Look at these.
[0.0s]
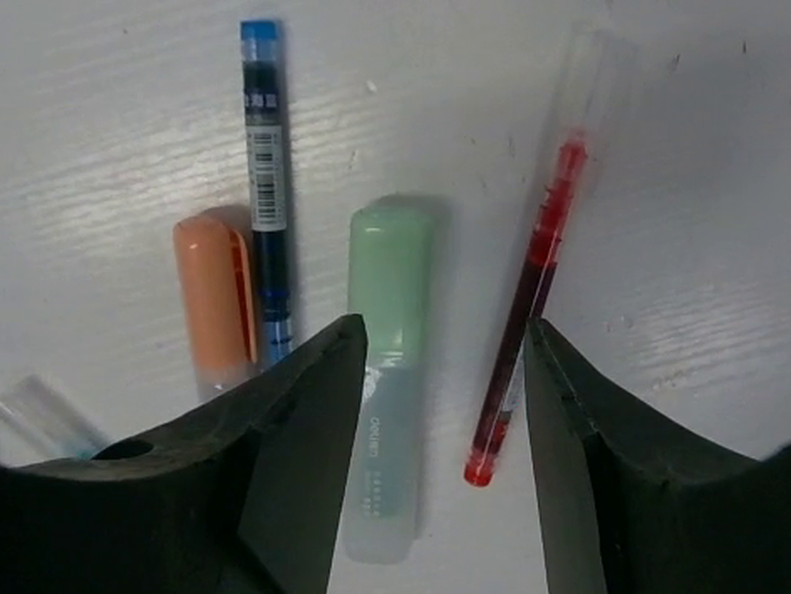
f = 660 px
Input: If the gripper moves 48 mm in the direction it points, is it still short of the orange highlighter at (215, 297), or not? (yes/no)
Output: no
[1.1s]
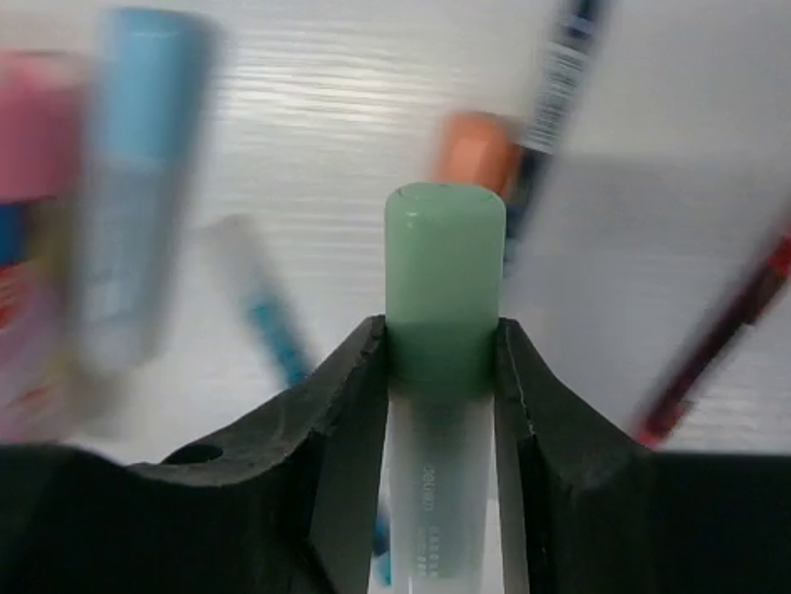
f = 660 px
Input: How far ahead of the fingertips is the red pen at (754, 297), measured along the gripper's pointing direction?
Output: 35 mm
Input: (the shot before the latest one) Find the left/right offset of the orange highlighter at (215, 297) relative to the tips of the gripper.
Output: 66 mm to the left
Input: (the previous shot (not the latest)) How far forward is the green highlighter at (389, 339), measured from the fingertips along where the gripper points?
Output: 25 mm
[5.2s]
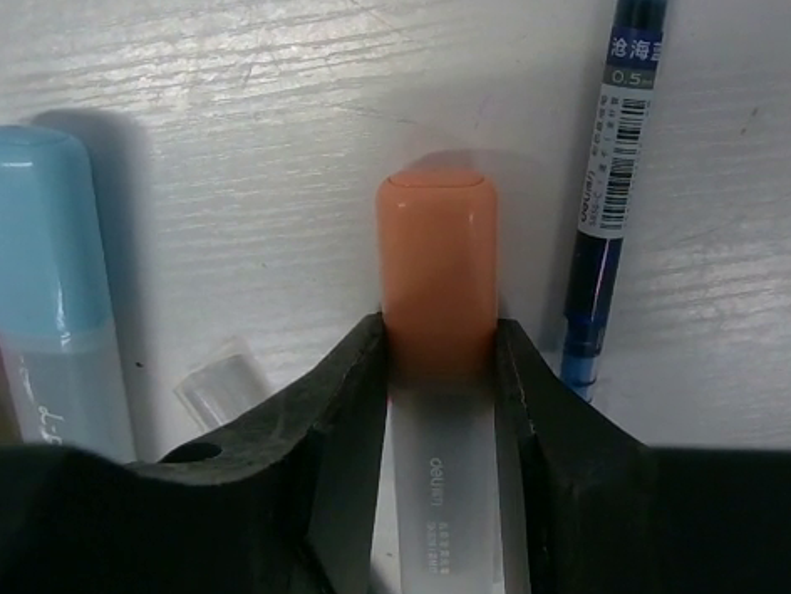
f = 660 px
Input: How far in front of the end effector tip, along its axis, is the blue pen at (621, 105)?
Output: 21 mm
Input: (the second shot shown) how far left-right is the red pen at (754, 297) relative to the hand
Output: 92 mm to the right
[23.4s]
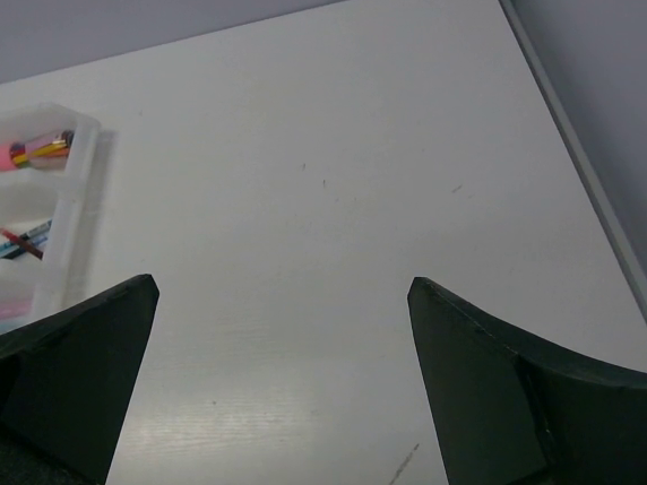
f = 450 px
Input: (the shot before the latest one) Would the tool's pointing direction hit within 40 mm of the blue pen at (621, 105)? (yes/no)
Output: no
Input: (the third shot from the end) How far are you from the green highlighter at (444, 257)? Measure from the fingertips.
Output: 25 mm
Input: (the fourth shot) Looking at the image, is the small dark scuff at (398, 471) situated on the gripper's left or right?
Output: right
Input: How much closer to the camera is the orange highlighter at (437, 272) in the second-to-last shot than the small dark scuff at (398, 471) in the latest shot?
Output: 246 mm
